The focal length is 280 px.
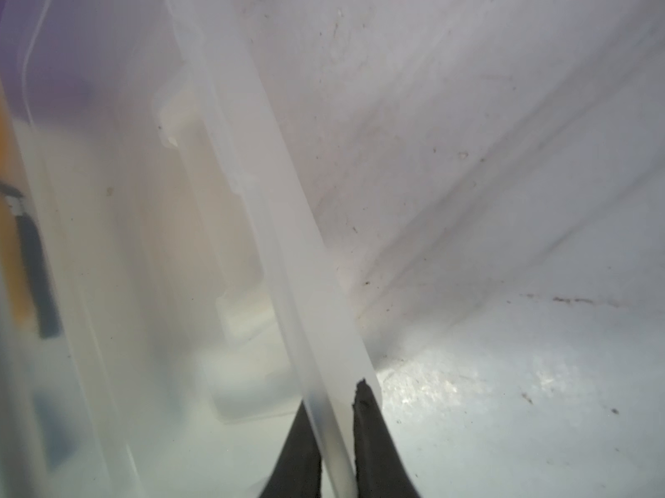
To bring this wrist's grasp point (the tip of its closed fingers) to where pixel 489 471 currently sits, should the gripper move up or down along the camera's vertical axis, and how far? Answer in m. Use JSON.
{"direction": "down", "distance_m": 0.048}

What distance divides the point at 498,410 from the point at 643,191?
0.099 meters

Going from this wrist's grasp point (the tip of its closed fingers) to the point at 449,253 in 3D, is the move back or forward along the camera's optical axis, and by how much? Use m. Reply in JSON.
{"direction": "forward", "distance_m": 0.032}

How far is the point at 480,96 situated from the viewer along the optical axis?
0.116 m

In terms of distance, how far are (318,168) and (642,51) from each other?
130mm

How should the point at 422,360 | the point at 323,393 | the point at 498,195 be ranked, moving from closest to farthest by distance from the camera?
the point at 323,393
the point at 498,195
the point at 422,360

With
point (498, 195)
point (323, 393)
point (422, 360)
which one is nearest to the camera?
point (323, 393)

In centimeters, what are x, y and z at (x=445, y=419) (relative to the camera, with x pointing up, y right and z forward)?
(-7.8, 5.5, 13.7)

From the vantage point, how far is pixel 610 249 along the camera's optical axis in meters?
0.105

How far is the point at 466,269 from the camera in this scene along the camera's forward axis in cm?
12.6

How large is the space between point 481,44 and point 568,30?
0.030m

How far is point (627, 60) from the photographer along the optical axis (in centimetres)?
9.8

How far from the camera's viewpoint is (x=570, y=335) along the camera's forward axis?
11.3 centimetres

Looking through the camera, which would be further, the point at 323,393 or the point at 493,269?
the point at 493,269

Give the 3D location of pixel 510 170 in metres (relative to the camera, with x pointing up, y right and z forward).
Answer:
(0.030, 0.074, 0.115)

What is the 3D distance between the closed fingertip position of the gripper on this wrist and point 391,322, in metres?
0.057

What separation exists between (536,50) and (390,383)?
6.00 inches

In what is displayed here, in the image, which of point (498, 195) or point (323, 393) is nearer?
point (323, 393)

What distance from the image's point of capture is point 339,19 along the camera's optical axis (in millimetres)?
135

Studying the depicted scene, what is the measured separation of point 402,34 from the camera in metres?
0.126

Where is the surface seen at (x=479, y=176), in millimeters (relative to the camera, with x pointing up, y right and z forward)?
(29, 63, 120)

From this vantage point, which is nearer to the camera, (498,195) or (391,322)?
(498,195)

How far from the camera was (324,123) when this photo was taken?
144 mm

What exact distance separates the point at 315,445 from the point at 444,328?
85mm

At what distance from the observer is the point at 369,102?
5.29 inches

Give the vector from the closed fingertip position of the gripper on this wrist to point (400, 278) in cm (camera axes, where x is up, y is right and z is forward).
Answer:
(3.6, 3.2, 4.2)

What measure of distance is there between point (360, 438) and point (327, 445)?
0.011 metres
